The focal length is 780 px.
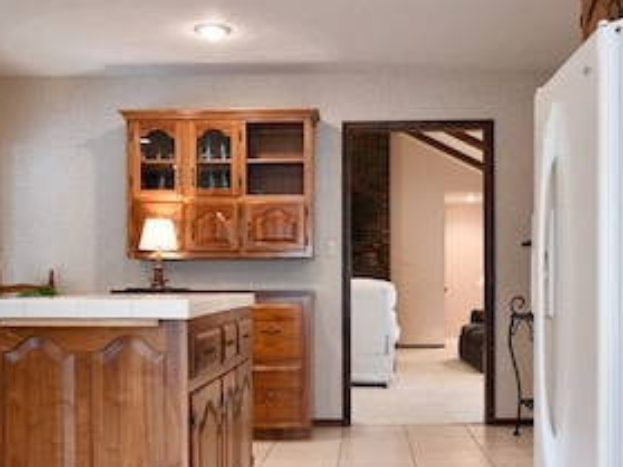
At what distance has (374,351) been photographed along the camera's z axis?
7.48 meters

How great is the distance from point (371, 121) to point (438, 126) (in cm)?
46

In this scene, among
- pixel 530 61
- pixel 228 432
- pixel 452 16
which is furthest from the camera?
pixel 530 61

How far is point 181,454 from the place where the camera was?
2.20 metres

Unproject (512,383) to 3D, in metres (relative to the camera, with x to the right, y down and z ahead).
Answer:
(1.37, 1.02, 5.20)

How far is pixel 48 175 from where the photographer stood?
18.1 ft

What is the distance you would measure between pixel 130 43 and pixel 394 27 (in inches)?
61.5

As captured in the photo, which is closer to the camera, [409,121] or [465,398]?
[409,121]

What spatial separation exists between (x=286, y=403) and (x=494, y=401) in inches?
57.1

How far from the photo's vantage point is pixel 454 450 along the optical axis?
4.48 metres

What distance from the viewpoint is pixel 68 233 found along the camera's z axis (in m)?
5.47

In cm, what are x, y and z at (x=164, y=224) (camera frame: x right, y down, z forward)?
(-92, -5, 496)

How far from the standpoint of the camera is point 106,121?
549 cm

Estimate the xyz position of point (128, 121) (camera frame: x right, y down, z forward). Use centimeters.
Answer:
(-119, -72, 520)

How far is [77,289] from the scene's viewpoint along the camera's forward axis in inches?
215

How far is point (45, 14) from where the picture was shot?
4.26 meters

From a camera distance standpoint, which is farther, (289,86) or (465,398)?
(465,398)

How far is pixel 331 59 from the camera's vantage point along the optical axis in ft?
16.5

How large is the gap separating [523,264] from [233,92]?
89.5 inches

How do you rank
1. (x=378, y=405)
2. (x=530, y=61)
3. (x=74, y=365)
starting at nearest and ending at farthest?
(x=74, y=365) < (x=530, y=61) < (x=378, y=405)

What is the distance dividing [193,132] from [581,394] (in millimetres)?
3447

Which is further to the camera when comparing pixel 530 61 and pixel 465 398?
pixel 465 398

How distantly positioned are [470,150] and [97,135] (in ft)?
23.0
